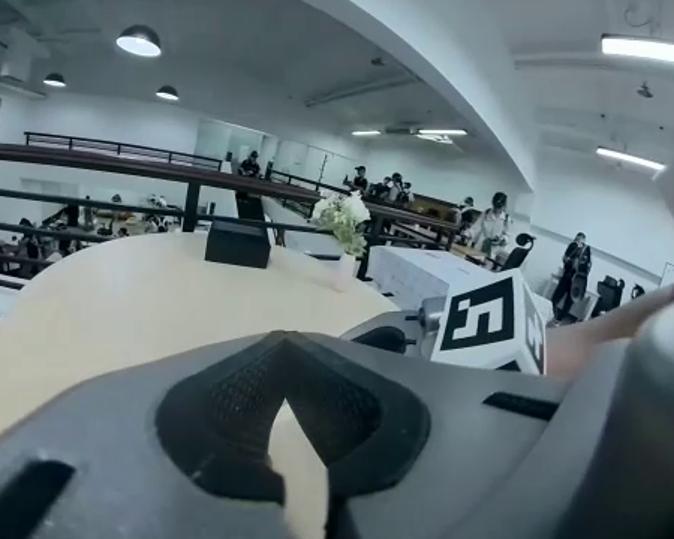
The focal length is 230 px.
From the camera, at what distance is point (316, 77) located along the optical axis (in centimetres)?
366.7

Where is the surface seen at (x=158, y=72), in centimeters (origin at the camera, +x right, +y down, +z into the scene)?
(-366.0, -414.1, 265.6)

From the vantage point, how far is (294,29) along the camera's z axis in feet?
7.132

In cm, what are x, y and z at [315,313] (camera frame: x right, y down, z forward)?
(-5.2, 11.1, 57.1)

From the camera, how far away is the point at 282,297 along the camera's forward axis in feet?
1.911

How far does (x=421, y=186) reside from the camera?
5486 millimetres

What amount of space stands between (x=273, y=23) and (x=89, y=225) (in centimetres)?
697.3

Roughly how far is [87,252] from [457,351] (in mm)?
751

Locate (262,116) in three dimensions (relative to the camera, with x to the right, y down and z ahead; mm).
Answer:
(-1708, -3784, 4537)

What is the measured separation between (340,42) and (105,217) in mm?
7320

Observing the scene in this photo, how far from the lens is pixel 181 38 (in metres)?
2.057

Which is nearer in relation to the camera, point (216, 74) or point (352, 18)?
point (352, 18)

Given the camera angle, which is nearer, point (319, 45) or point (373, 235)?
point (373, 235)

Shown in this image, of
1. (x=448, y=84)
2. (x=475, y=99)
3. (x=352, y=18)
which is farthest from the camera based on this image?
(x=475, y=99)

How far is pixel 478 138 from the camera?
440.9 centimetres

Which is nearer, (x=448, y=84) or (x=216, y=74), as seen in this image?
(x=448, y=84)

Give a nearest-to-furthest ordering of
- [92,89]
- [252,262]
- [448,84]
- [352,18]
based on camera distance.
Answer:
1. [252,262]
2. [352,18]
3. [448,84]
4. [92,89]

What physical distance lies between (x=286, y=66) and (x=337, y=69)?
3.498 ft

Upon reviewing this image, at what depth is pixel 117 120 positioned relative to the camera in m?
2.831

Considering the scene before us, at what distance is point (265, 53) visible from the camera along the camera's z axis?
2831 millimetres

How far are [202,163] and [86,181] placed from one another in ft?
10.630

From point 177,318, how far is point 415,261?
1.247 meters

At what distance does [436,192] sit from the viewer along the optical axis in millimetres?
5247
